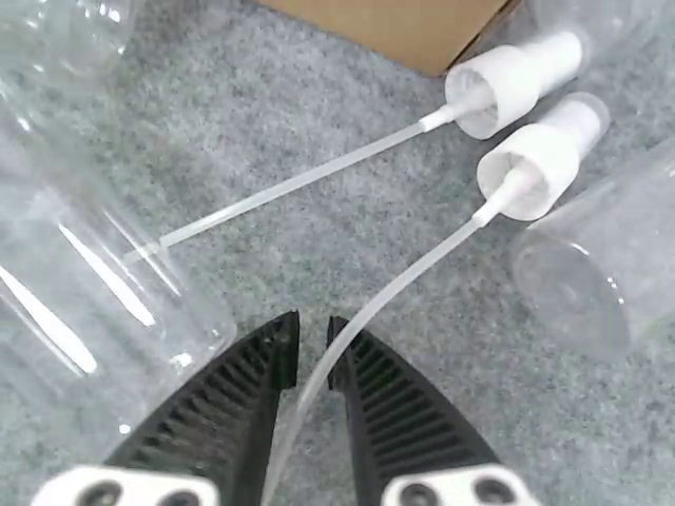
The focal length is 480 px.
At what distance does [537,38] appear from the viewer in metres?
0.16

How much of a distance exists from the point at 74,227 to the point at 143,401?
5.1cm

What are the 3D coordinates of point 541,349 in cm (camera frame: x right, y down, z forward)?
(6.5, 3.1, 15.0)

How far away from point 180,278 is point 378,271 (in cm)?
5.7

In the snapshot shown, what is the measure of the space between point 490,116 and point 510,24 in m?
0.04

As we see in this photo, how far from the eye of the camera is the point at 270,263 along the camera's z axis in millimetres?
140

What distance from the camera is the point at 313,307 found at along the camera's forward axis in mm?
140

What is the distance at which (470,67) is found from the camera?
137mm

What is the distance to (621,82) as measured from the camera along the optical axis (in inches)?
6.36

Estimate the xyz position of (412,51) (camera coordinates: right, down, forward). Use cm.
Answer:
(2.4, -5.9, 14.3)

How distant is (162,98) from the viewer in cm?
13.8

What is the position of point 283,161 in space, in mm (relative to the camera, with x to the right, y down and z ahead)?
(-15, -26, 142)

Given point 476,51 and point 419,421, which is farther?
point 476,51

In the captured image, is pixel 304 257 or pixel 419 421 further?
pixel 304 257

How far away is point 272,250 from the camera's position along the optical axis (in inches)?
5.50

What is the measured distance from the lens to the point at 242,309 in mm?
137

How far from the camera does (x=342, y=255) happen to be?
143mm

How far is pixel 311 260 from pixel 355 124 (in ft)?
0.14

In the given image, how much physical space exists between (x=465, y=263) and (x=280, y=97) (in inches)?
2.98

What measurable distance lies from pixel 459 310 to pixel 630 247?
55mm
